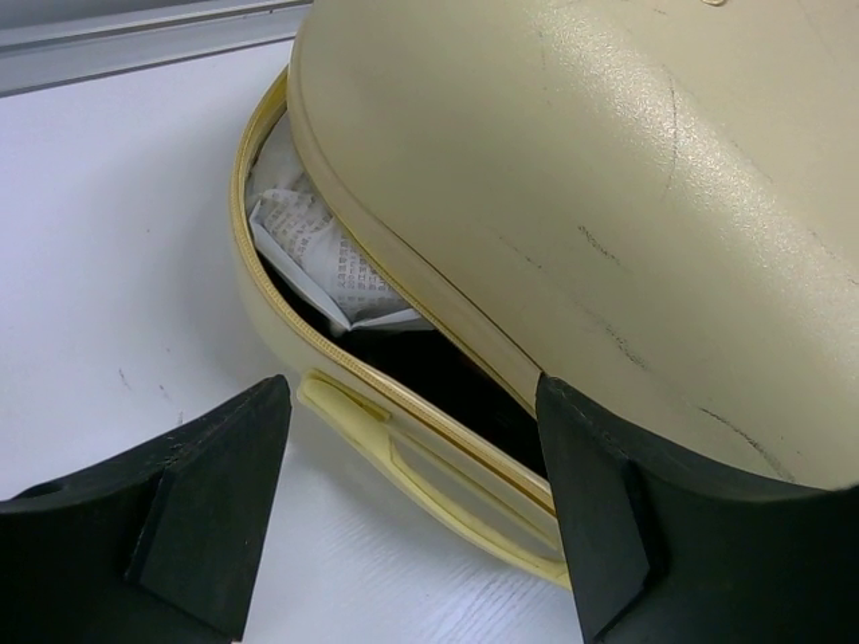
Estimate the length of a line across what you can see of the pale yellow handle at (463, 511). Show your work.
True size ≈ 16.5 cm
Edges: (300, 383), (556, 584)
Size in the image = sqrt((556 - 300)^2 + (584 - 383)^2) = 325 px
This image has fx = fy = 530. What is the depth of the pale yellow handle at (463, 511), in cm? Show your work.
Depth = focal length * true size / size in the image = 530 * 16.5 / 325 = 26.9 cm
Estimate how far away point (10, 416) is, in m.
0.262
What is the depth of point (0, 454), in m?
0.257
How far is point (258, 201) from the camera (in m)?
0.227
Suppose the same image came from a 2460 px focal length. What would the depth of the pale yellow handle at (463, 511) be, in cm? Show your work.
Depth = focal length * true size / size in the image = 2460 * 16.5 / 325 = 124.9 cm
